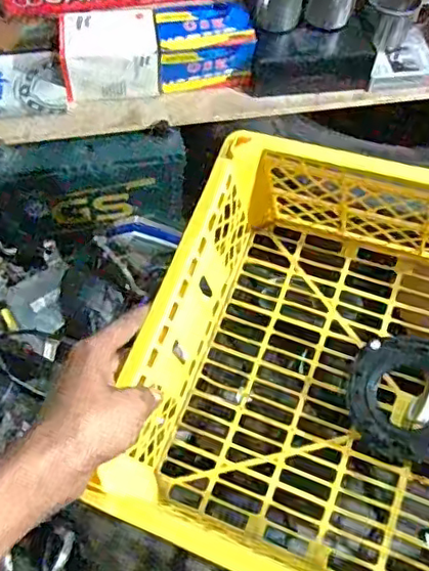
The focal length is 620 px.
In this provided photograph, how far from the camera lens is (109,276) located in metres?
0.780

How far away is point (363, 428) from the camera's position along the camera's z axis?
1.776 ft

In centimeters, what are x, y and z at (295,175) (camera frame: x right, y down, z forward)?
(7.0, -9.6, 53.6)

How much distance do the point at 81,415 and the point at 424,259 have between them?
1.156 feet

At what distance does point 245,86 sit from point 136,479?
18.21 inches

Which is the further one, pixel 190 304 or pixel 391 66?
pixel 391 66

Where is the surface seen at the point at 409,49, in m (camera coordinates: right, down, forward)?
(0.239, -0.290, 0.754)

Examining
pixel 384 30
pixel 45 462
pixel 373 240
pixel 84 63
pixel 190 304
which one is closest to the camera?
pixel 45 462

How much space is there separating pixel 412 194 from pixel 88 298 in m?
0.426

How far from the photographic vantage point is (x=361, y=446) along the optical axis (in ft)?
1.767

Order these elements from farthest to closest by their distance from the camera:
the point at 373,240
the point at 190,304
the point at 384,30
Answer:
the point at 384,30 > the point at 373,240 > the point at 190,304

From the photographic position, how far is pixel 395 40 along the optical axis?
30.01 inches

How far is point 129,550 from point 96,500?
12.03 inches

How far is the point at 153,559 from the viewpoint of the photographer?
27.27 inches

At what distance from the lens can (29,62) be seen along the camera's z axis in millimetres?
712

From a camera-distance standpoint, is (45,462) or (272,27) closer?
(45,462)

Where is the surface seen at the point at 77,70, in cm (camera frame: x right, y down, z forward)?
(-15.6, -24.4, 68.2)

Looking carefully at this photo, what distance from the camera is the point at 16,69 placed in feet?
2.326

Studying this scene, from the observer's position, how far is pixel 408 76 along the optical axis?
75.1 cm

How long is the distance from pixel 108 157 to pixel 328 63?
0.291 meters

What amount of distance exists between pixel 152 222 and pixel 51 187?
0.450 feet

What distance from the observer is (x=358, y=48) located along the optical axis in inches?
29.06

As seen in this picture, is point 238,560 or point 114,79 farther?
point 114,79
